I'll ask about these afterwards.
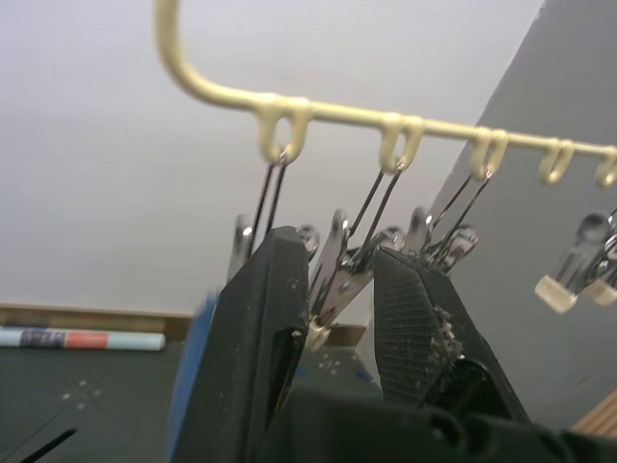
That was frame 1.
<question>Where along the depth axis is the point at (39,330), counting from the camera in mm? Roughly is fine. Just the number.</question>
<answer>922</answer>
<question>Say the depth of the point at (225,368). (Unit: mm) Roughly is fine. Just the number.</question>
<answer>61</answer>
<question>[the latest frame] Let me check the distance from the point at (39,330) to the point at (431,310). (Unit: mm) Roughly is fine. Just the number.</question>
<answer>1112</answer>
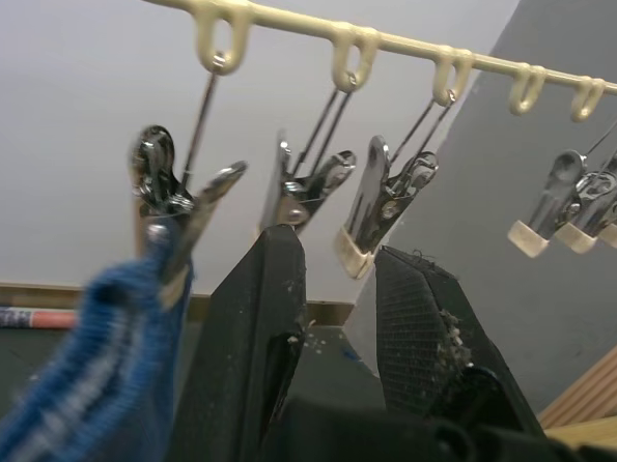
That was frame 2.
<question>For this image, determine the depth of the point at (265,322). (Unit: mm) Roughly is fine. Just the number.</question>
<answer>67</answer>
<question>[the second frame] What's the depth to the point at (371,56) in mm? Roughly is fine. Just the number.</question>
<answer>179</answer>
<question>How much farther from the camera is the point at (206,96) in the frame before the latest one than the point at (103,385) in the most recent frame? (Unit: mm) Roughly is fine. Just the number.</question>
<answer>68</answer>
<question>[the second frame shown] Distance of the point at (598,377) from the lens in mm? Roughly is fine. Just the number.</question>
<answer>616</answer>
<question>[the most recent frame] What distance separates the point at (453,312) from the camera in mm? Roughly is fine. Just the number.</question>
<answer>73</answer>
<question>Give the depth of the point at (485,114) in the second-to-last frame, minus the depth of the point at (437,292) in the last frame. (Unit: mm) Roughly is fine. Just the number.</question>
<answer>843</answer>
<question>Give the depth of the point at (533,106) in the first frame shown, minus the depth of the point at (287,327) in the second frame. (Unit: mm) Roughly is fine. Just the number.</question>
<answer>752</answer>
